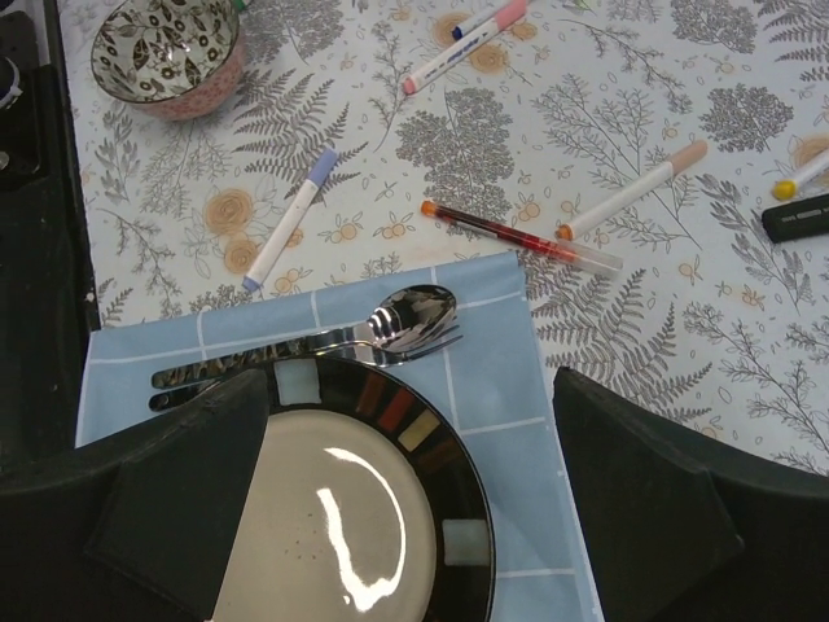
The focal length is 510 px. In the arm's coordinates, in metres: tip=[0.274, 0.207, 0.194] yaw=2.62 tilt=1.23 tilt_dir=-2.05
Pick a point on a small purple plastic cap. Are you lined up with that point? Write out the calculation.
Small purple plastic cap: pixel (327, 162)
Spot straight below the gripper: (441, 443)
Error right in the image ≈ -0.084 m
Error up in the image ≈ 0.209 m
Image right, in the arm's axes = (cos(yaw), sin(yaw)) = (cos(2.62), sin(2.62)) = (-0.867, 0.498)
Image up, in the arm's axes = (-sin(yaw), cos(yaw)) = (-0.498, -0.867)
Move = error right × image right + error up × image up = -0.084 × (-0.867, 0.498) + 0.209 × (-0.498, -0.867) = (-0.031, -0.223) m
New position = tip + move = (0.274, 0.207) + (-0.031, -0.223) = (0.243, -0.016) m
Length of the move = √((-0.031)² + (-0.223)²) = 0.225 m
Lined up (within 0.02 m)? 0.225 ≥ 0.02, so no
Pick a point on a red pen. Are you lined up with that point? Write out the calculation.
Red pen: pixel (591, 259)
Spot straight below the gripper: (441, 443)
Error right in the image ≈ 0.099 m
Error up in the image ≈ 0.118 m
Image right, in the arm's axes = (cos(yaw), sin(yaw)) = (cos(2.62), sin(2.62)) = (-0.867, 0.498)
Image up, in the arm's axes = (-sin(yaw), cos(yaw)) = (-0.498, -0.867)
Move = error right × image right + error up × image up = 0.099 × (-0.867, 0.498) + 0.118 × (-0.498, -0.867) = (-0.145, -0.053) m
New position = tip + move = (0.274, 0.207) + (-0.145, -0.053) = (0.129, 0.154) m
Length of the move = √((-0.145)² + (-0.053)²) = 0.154 m
Lined up (within 0.02 m)? 0.154 ≥ 0.02, so no
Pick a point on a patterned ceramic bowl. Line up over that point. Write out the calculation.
Patterned ceramic bowl: pixel (169, 57)
Spot straight below the gripper: (441, 443)
Error right in the image ≈ -0.224 m
Error up in the image ≈ 0.316 m
Image right, in the arm's axes = (cos(yaw), sin(yaw)) = (cos(2.62), sin(2.62)) = (-0.867, 0.498)
Image up, in the arm's axes = (-sin(yaw), cos(yaw)) = (-0.498, -0.867)
Move = error right × image right + error up × image up = -0.224 × (-0.867, 0.498) + 0.316 × (-0.498, -0.867) = (0.037, -0.386) m
New position = tip + move = (0.274, 0.207) + (0.037, -0.386) = (0.311, -0.179) m
Length of the move = √(0.037² + (-0.386)²) = 0.388 m
Lined up before moving (within 0.02 m)? 0.388 ≥ 0.02, so no
